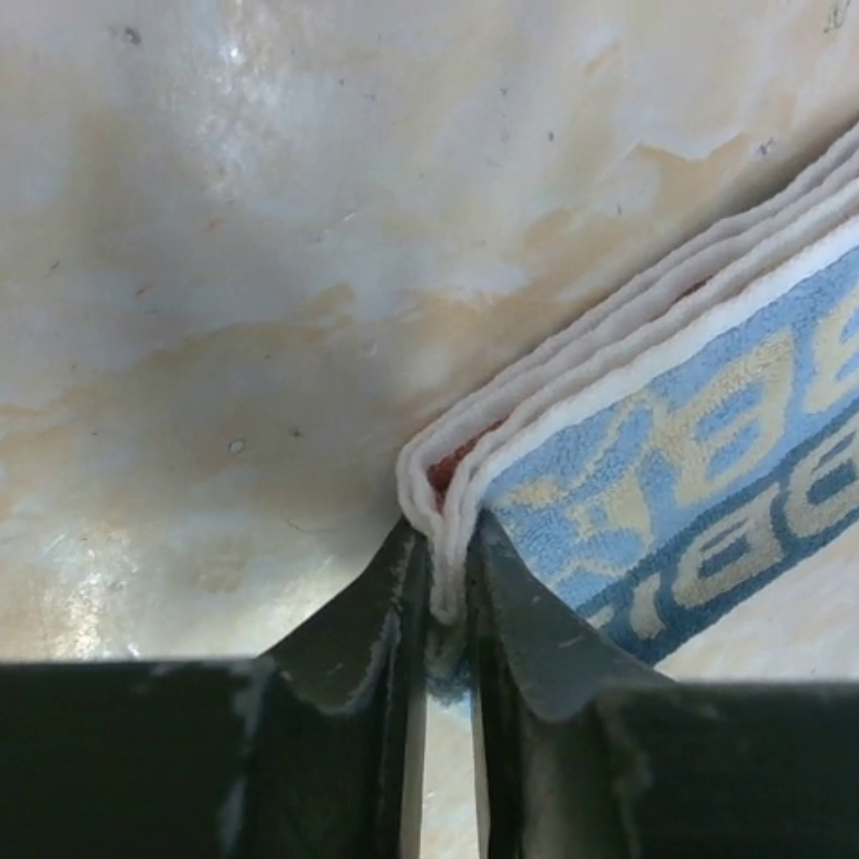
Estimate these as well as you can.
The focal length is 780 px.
[INFO] jaw tip to the towel at (711, 425) distance (meters): 0.06
